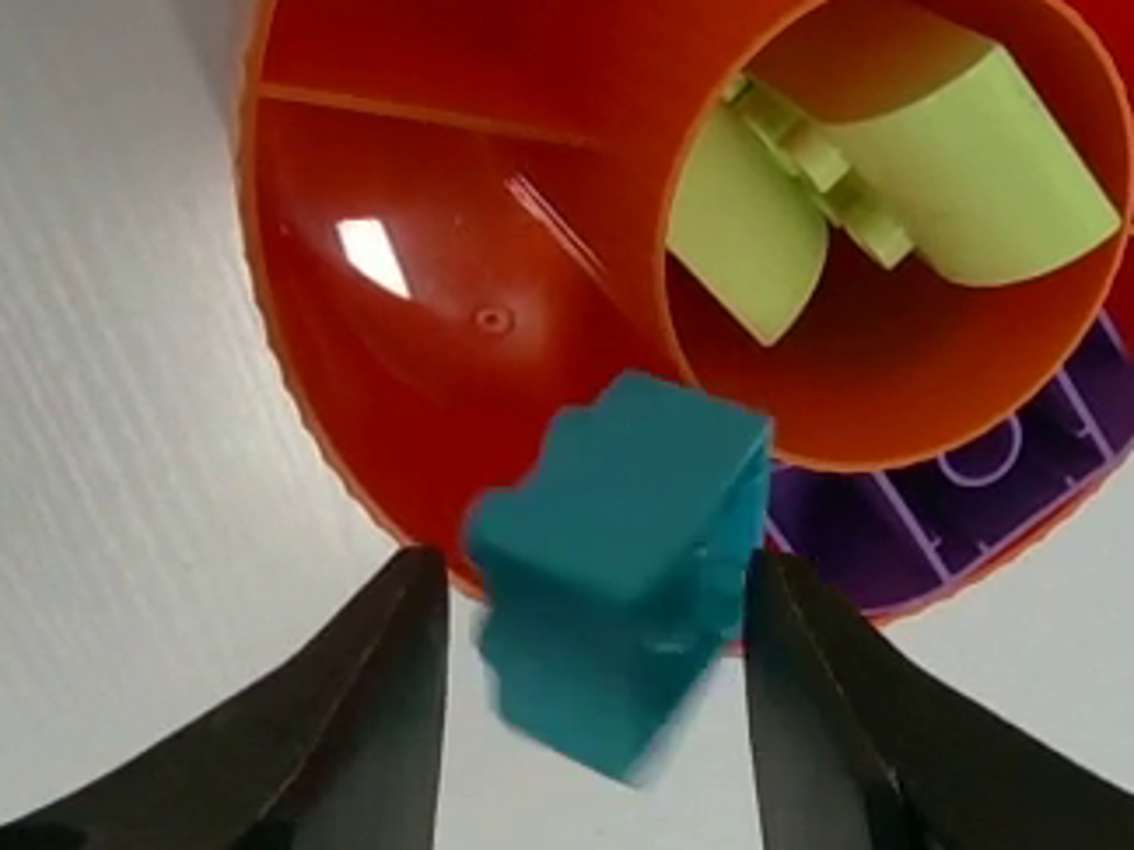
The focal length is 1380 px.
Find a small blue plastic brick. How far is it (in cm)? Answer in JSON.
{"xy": [614, 554], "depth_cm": 13.5}
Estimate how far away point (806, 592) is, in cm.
12.6
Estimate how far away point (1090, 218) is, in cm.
16.6
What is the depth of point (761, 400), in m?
0.181
